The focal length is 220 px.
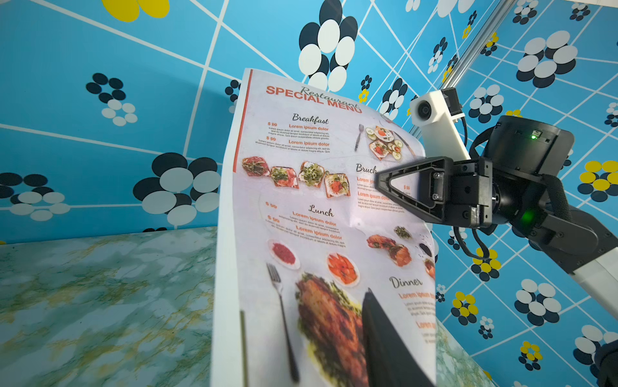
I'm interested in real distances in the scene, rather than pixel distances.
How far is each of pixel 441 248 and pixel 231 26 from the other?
87.0cm

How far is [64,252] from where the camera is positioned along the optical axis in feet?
1.153

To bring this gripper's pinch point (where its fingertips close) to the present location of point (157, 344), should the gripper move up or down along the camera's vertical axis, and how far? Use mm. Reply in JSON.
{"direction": "down", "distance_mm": 178}

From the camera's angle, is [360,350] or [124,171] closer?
[360,350]

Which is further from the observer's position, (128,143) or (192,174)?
(192,174)

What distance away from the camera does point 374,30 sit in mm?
486

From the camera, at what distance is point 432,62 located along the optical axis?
672mm

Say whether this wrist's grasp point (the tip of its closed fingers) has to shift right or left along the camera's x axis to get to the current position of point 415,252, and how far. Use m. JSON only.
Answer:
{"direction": "right", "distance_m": 0.088}

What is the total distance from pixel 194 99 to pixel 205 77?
0.130 feet

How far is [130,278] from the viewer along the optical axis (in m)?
0.371

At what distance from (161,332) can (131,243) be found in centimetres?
17.6

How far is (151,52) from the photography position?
0.972 ft

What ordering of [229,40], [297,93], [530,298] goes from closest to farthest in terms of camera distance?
[297,93]
[229,40]
[530,298]

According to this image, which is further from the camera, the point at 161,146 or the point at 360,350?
the point at 161,146

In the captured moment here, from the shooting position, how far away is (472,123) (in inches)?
29.13

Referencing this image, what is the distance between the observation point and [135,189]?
0.389 meters

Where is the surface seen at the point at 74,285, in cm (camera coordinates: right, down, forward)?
(-37.1, 14.7, 32.7)

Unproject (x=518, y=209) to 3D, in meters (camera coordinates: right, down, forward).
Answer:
(0.247, 0.033, 0.268)

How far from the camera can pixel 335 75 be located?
0.499 meters

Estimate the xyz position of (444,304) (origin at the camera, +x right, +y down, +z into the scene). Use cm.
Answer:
(45.3, 41.4, 77.9)

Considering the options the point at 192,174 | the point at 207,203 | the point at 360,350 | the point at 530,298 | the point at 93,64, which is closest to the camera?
the point at 360,350

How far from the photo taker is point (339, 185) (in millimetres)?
204

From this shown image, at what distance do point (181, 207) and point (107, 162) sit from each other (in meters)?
0.152

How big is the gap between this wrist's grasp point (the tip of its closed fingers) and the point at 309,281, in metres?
0.031

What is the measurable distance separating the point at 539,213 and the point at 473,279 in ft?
2.033

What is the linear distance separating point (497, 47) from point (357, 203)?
852 mm

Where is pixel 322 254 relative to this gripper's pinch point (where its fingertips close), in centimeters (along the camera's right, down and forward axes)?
(0.3, -0.3, 5.7)
